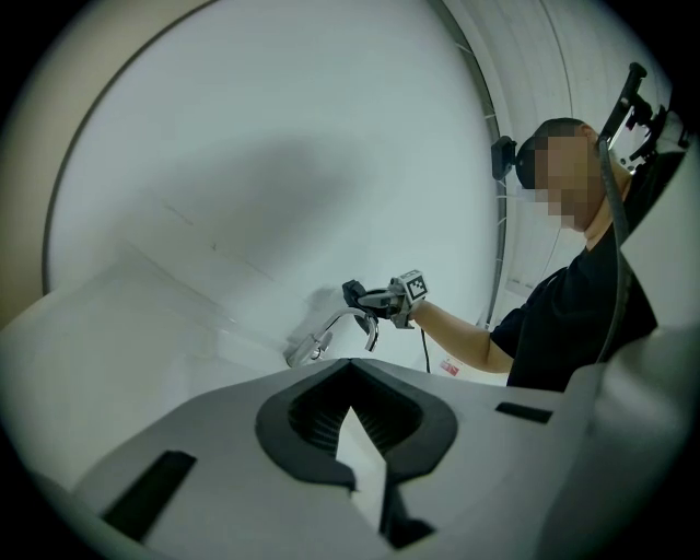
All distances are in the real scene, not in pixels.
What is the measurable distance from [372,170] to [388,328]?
65.8 centimetres

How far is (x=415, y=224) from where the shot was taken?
631mm

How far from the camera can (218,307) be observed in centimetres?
33.6

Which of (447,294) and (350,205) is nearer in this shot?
(350,205)

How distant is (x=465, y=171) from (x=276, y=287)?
3.775 ft

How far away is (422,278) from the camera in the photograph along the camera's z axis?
42.3cm

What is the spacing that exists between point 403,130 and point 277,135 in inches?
17.02

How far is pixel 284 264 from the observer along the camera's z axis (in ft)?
1.317

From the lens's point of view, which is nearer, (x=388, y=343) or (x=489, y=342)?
(x=489, y=342)

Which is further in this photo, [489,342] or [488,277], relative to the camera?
[488,277]

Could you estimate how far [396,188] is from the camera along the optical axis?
517 millimetres

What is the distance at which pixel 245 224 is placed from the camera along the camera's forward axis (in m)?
0.321

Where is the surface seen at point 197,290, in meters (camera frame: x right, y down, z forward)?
(-0.342, 0.024, 0.299)

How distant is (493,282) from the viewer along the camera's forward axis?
7.524ft

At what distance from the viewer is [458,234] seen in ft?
2.977

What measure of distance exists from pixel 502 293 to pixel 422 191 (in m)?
3.003

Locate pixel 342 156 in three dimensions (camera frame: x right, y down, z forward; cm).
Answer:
(-1.5, -32.7, 38.3)
